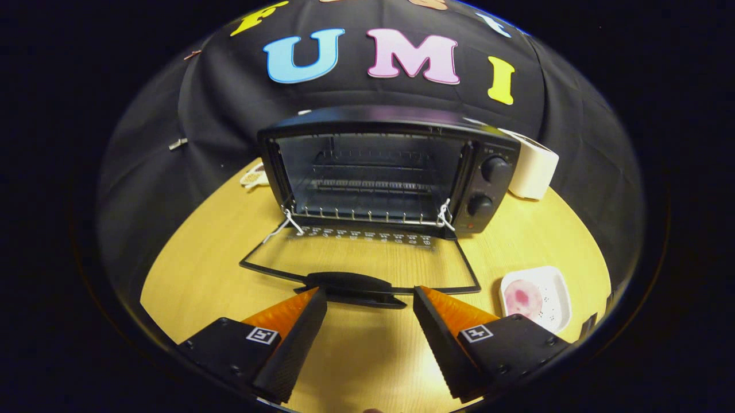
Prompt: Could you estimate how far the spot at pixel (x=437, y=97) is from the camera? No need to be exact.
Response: about 56 centimetres

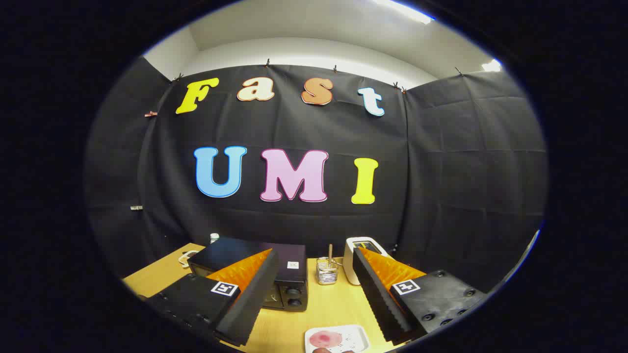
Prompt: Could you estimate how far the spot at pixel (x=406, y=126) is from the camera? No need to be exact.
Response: about 104 centimetres

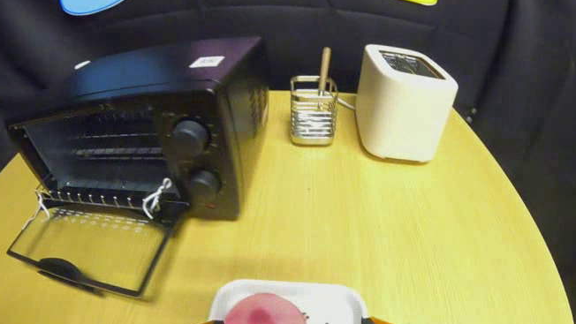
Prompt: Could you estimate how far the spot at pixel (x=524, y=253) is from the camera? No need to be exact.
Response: about 28 centimetres

